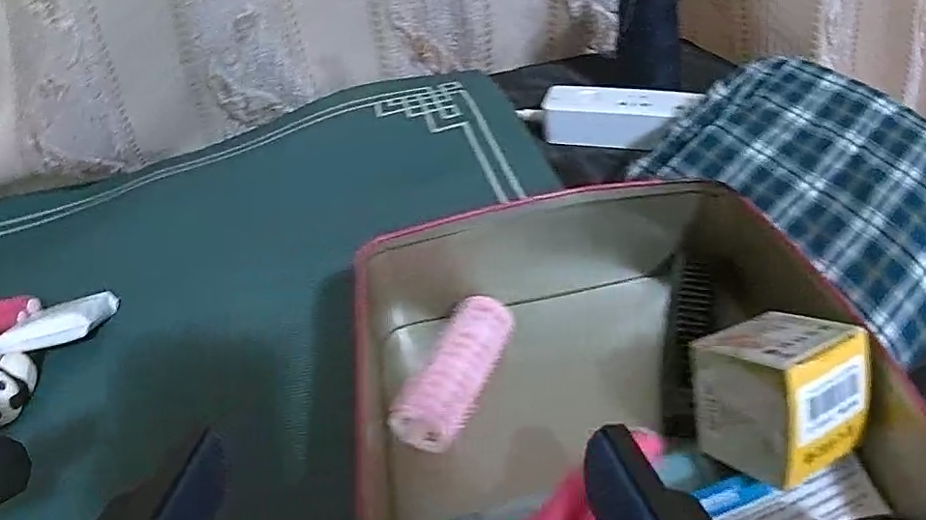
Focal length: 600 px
If a reach ended at the white power strip instead of the pink roller, which way must the arm go to fix it, left or right?
Left
If the two objects switched spots, which would shift left in the camera's view, the pink roller or the white power strip?
The white power strip
If each object's y is its pixel distance from the top edge of the image, which is nearer zero, the black comb or the white power strip?
The white power strip
To bring the camera into contact with one of the black comb or the white power strip, which needs more travel?
The white power strip
If you crop this photo from the top edge downward, is the white power strip the last of the two to be cut away, compared with the black comb?
No
